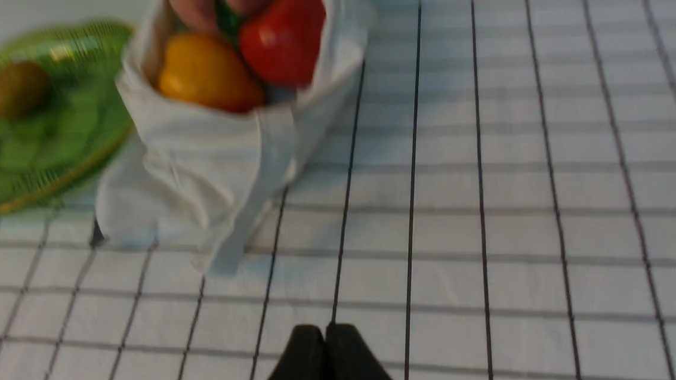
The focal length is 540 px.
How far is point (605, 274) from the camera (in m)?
0.343
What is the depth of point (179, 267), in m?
0.403
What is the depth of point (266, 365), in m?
0.351
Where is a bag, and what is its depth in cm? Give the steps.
Position in the image: (194, 176)
Edge pixels: (118, 90), (317, 144)
Apparent span = √((317 − 118)² + (144 − 90)²) = 206 px
Actual span ≈ 15.5 cm
Depth = focal length × actual span ÷ apparent span = 540 × 15.5 ÷ 206 = 40.6 cm
